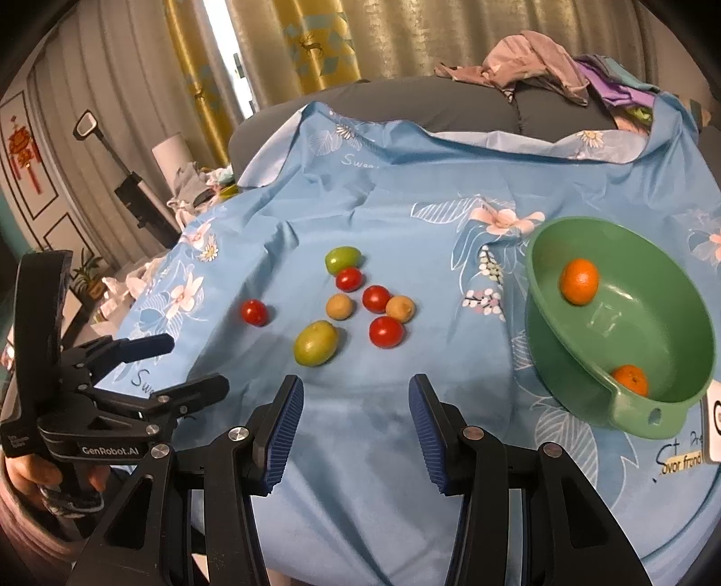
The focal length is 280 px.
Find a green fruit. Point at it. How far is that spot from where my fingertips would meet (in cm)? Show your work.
Where the fingertips would meet: pixel (361, 385), depth ≈ 12.9 cm
Green fruit: pixel (314, 346), depth ≈ 23.3 cm
Ahead = object depth - fingertip depth = 23.3 - 12.9 = 10.4 cm
Right of the fingertips ≈ -3.9 cm
Down from the fingertips ≈ -0.5 cm
Distance = √(ahead² + right² + down²) = √(10.4² + (-3.9)² + (-0.5)²) = 11.1 cm
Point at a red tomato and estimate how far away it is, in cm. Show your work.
Location: (386, 332)
Opposite edges: (370, 325), (401, 339)
Size in pixels = √((401 - 370)² + (339 - 325)²) = 34 px
True size ≈ 3.0 cm
Depth = focal length × true size / size in pixels = 280 × 3.0 / 34 = 24.7 cm
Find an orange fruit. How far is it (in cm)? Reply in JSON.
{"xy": [579, 277], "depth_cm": 20.0}
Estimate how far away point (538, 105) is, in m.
0.393
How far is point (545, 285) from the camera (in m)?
0.225
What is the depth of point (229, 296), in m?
0.350
